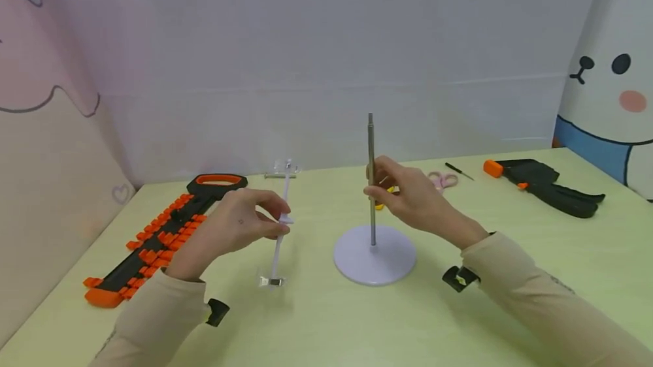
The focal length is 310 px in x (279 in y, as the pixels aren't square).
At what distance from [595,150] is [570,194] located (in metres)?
0.157

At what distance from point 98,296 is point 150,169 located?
1.054 ft

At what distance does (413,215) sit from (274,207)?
180 millimetres

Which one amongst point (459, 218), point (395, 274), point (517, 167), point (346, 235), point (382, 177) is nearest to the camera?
point (459, 218)

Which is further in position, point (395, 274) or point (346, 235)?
point (346, 235)

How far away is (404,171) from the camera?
371 millimetres

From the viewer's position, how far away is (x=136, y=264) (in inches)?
20.21

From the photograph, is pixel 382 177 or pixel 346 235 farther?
pixel 346 235

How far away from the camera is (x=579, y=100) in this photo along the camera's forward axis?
63.8 cm

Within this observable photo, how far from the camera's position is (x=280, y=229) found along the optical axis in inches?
15.99

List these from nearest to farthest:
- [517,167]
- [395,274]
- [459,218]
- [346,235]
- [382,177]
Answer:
1. [459,218]
2. [382,177]
3. [395,274]
4. [346,235]
5. [517,167]

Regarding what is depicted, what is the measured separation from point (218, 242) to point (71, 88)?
51.8cm

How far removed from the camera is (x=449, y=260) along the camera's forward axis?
0.461m

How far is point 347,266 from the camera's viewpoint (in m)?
0.478

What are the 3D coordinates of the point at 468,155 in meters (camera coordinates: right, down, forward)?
(0.323, -0.070, 0.696)

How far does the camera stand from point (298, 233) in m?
0.551

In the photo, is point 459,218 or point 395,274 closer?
point 459,218

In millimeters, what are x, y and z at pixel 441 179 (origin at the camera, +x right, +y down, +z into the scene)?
(237, -9, 635)

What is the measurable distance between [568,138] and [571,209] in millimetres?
252

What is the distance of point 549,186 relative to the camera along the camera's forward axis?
1.879ft

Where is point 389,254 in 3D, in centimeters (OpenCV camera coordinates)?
(9.6, 11.9, 47.7)

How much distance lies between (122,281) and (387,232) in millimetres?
411

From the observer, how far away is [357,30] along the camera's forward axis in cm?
54.0
